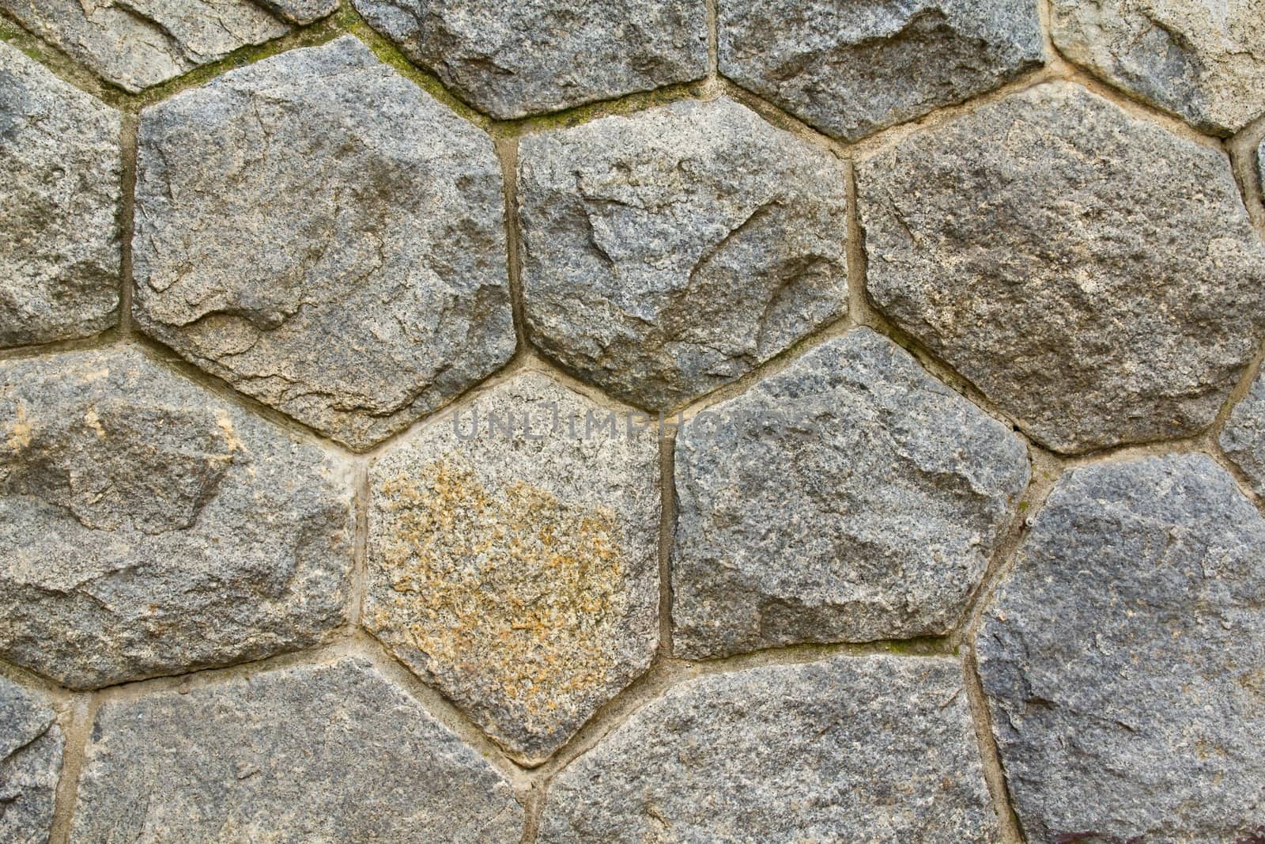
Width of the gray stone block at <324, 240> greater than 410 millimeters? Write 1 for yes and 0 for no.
0
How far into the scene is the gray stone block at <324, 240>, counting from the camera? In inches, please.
About 49.3 inches
